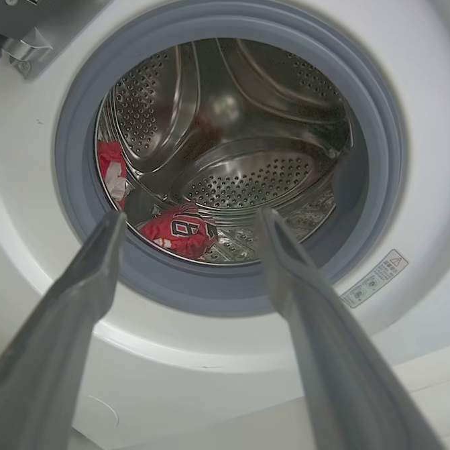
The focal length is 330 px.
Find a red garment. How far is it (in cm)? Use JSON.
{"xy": [177, 231], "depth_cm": 52.0}
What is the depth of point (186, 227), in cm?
52.0
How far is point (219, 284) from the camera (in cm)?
44.0
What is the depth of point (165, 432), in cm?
52.5
